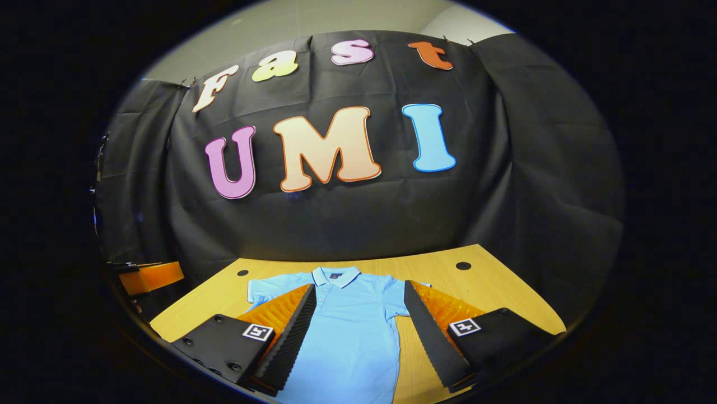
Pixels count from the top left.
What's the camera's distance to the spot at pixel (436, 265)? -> 533 millimeters
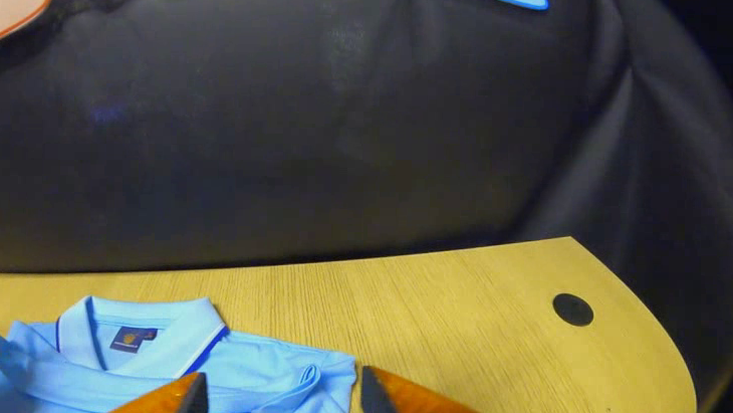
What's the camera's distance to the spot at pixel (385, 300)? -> 283 millimeters
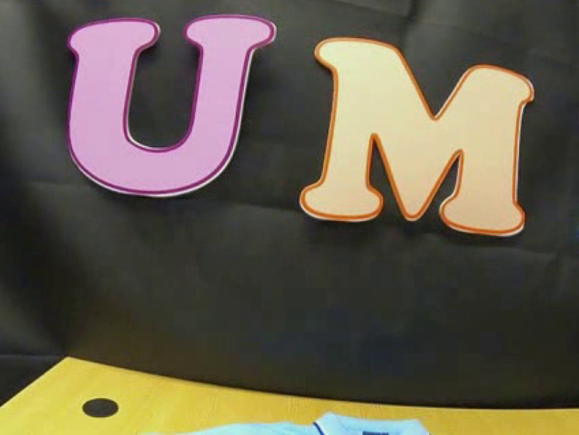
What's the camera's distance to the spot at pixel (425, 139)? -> 585 millimeters
